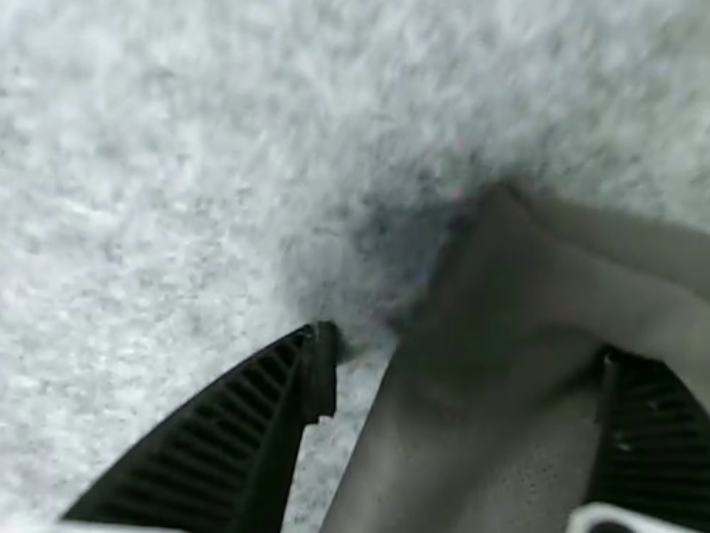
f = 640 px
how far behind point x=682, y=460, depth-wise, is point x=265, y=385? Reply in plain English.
21 millimeters behind.
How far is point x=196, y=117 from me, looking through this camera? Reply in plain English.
It's roughly 98 millimeters from the lens.
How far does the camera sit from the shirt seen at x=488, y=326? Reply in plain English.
Depth: 113 millimeters.
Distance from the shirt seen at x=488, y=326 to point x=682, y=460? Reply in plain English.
I'd say 36 millimeters.
